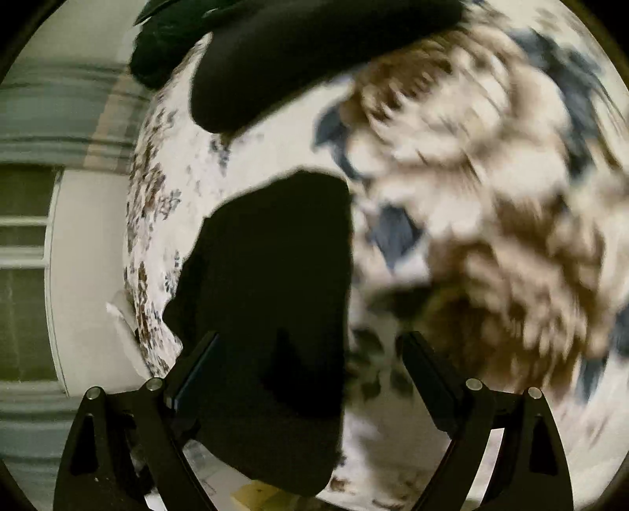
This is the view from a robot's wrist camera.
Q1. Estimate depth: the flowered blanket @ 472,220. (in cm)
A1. 13.8

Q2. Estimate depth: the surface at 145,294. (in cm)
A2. 63.6

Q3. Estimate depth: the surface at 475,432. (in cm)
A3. 4.5

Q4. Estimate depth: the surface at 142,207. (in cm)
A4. 67.1

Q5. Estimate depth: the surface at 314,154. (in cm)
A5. 22.2

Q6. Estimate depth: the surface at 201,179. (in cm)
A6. 37.2

